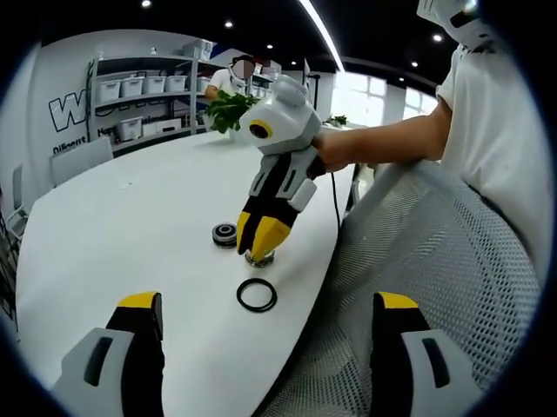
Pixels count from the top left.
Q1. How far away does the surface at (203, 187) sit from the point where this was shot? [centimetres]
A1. Close to 44.3 centimetres.

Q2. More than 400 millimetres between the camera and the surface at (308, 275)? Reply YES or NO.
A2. NO

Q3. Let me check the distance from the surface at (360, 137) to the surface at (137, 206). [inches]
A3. My estimate is 18.5 inches.

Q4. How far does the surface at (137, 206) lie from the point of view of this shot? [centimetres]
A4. Its depth is about 34.3 centimetres.

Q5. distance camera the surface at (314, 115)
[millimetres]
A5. Around 181 millimetres.

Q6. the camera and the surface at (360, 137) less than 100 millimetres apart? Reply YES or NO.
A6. NO

